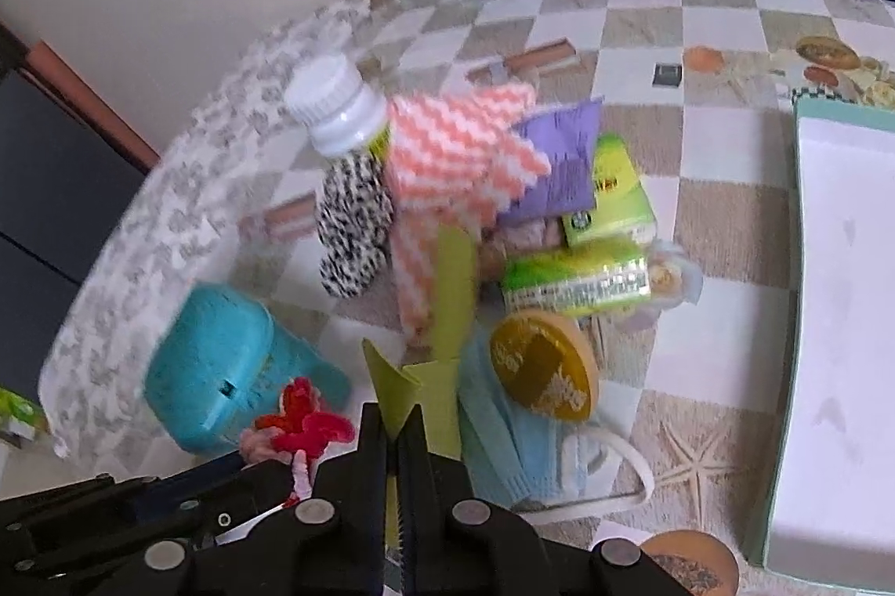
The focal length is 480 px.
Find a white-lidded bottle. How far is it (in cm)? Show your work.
Position in the image: (342, 113)
Edges: (308, 134), (372, 87)
Size in pixels = √((372 − 308)² + (134 − 87)²) = 79 px
Actual size ≈ 5.0 cm
Distance = focal length × actual size / size in pixels = 480 × 5.0 / 79 = 30.4 cm
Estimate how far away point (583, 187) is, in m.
0.212
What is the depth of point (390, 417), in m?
0.117
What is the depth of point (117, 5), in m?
0.827
